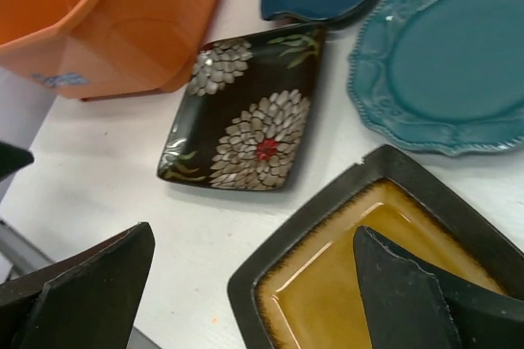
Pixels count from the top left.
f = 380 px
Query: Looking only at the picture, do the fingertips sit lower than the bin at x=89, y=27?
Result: Yes.
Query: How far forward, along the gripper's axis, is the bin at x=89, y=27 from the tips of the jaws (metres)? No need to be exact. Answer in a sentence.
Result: The fingertips would draw level with the bin at x=89, y=27 after a forward move of 0.33 metres.
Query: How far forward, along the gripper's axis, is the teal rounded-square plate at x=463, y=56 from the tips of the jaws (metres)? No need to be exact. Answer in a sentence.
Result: The fingertips would draw level with the teal rounded-square plate at x=463, y=56 after a forward move of 0.20 metres.
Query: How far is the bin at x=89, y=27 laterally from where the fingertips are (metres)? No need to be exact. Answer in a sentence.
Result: To line the gripper up with the bin at x=89, y=27, it needs to move 0.20 metres to the left.
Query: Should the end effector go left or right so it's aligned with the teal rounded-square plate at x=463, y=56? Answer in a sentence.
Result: To bring the tool in line with the teal rounded-square plate at x=463, y=56, nudge it right.
